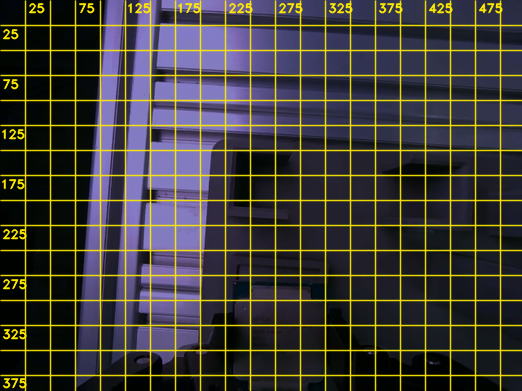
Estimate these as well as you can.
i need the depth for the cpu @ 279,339 Maybe 147mm.
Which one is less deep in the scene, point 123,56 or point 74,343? The nearer one is point 123,56.
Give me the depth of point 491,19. Close to 213mm.
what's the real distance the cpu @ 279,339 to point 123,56 198mm or so.
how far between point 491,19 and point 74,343 Around 1252mm, point to point.
